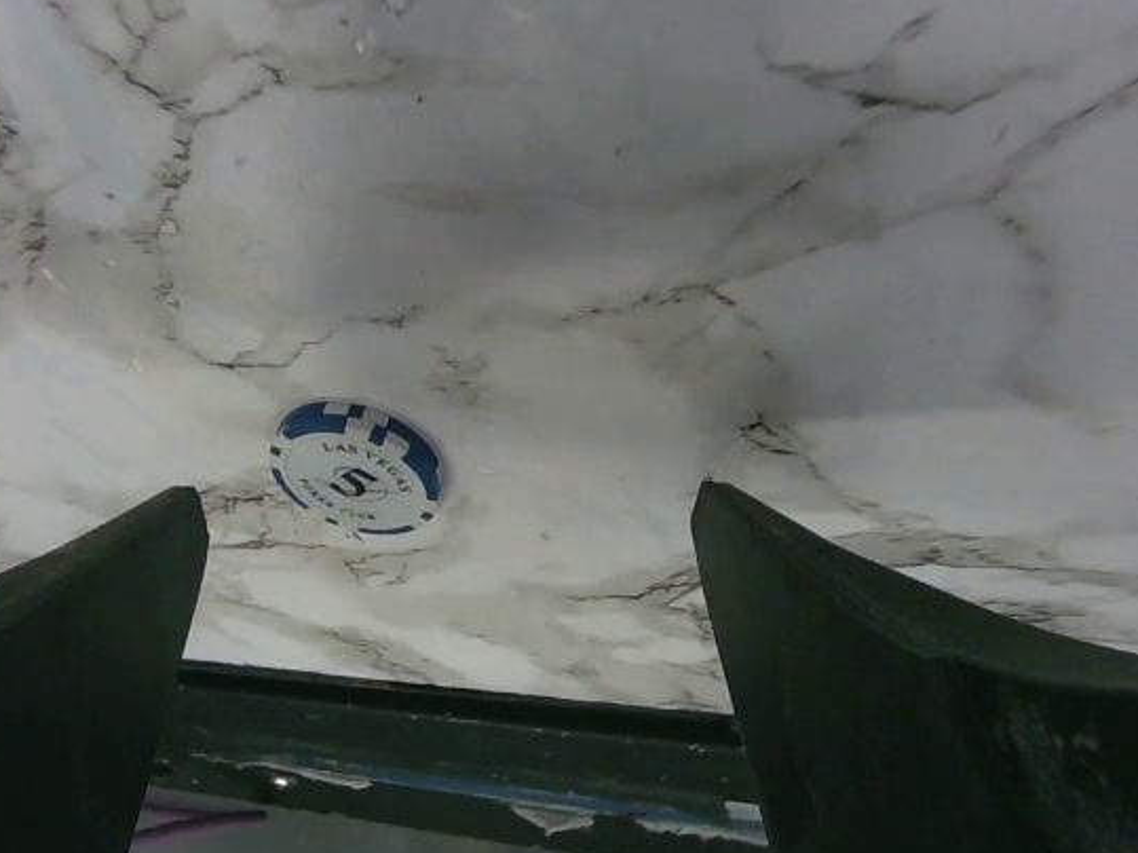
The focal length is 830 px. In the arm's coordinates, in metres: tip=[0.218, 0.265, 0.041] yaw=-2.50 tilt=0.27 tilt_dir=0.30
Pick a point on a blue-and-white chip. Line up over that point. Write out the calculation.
Blue-and-white chip: at (347, 461)
Going straight down, the gripper lands at: (486, 397)
Error right in the image: about -0.029 m
Error up in the image: about -0.021 m
Image right, in the arm's axes = (cos(yaw), sin(yaw)) = (cos(-2.50), sin(-2.50)) = (-0.801, -0.598)
Image up, in the arm's axes = (-sin(yaw), cos(yaw)) = (0.598, -0.801)
Move = error right * image right + error up * image up = -0.029 * (-0.801, -0.598) + (-0.021) * (0.598, -0.801) = (0.011, 0.034) m
Target = tip + move = (0.218, 0.265) + (0.011, 0.034) = (0.229, 0.299) m
Length of the move = sqrt(0.011^2 + 0.034^2) = 0.036 m
Lined up before moving (within 0.02 m)? 0.036 >= 0.02, so no
